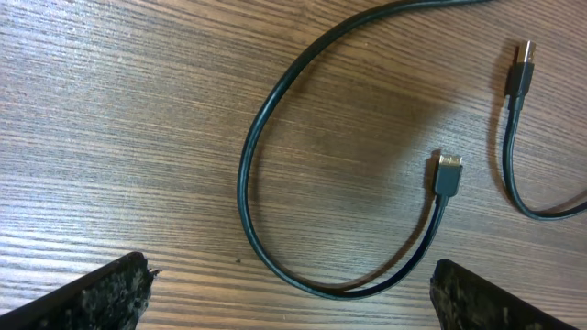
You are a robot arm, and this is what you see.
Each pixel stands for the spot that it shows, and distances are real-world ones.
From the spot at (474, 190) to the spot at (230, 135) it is 6.8 inches.
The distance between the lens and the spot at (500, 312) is 2.6 inches.
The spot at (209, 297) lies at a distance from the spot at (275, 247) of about 2.0 inches.
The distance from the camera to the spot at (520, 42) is 7.2 inches.
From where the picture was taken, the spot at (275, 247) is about 7.3 inches away.
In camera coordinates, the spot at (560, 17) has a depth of 7.2 inches.
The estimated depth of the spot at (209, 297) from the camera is 7.3 inches.
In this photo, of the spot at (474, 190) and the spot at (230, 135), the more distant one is the spot at (474, 190).
